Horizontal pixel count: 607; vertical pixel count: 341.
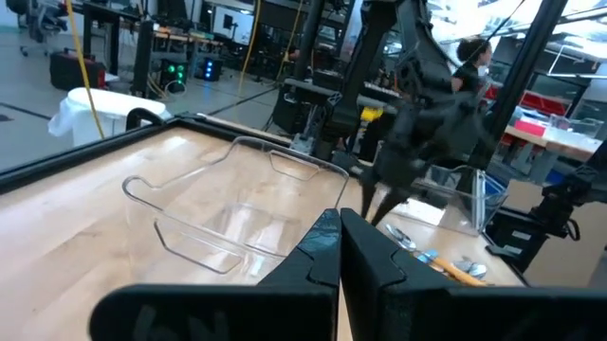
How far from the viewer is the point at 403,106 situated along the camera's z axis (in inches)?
17.82

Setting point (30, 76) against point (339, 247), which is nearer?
point (339, 247)

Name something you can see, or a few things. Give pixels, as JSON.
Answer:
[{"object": "person", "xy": [471, 57]}]

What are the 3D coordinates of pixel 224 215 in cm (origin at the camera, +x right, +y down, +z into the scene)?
(-11.9, 6.2, 45.1)

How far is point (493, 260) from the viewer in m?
0.55

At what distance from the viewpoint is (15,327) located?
0.23 m

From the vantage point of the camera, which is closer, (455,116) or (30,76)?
(455,116)

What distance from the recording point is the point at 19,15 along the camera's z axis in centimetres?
396.8

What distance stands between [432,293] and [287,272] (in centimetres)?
3.1

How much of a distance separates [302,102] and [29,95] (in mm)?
3057

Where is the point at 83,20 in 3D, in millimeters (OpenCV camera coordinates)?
(-2512, -1738, 3444)

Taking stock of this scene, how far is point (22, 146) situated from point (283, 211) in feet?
7.82

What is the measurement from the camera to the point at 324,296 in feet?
0.11

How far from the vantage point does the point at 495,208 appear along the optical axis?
2.068 feet

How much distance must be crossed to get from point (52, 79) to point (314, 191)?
3.93 metres

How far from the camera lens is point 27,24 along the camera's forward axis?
13.116ft

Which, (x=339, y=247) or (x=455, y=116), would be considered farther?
(x=455, y=116)

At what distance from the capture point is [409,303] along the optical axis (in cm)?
4.8
